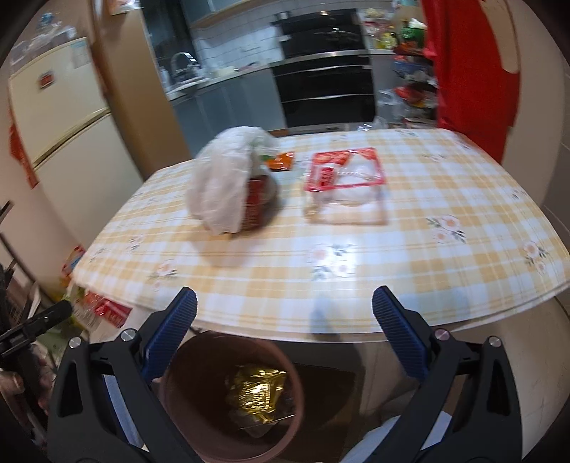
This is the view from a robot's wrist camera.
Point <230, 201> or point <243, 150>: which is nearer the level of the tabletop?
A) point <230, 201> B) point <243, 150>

A

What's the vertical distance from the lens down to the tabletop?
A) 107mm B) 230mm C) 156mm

B

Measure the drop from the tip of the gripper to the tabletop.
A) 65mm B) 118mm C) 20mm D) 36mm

B

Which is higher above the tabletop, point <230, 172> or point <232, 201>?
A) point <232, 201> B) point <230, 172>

B

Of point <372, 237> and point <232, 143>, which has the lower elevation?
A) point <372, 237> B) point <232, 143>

A

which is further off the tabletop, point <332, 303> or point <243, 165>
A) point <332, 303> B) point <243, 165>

B

